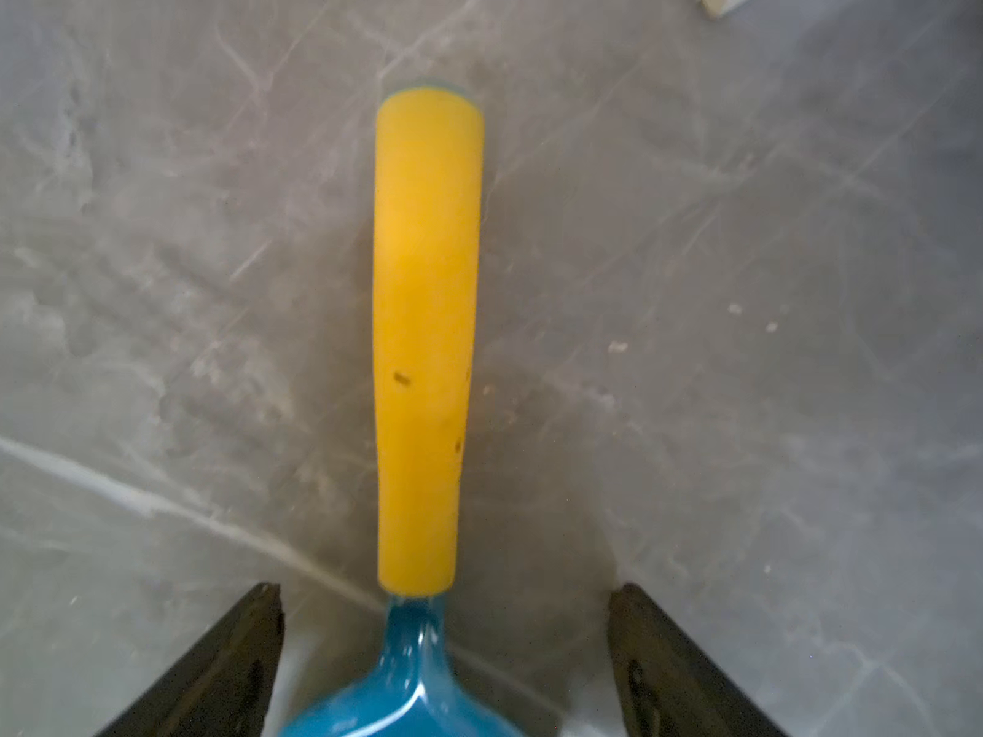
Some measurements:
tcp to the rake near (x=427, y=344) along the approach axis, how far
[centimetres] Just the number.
1.9

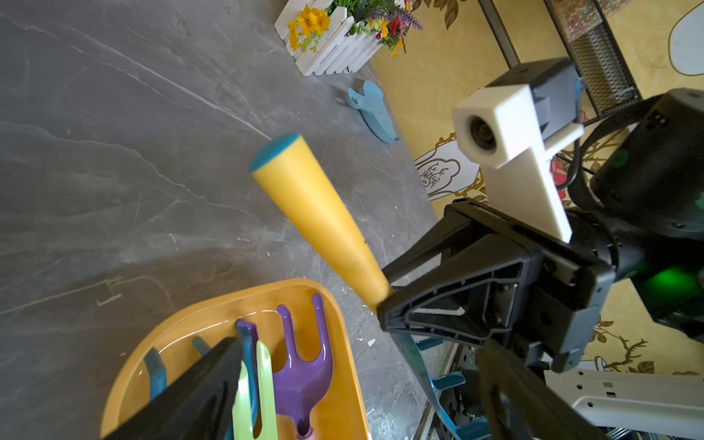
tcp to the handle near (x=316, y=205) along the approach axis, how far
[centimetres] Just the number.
2.5

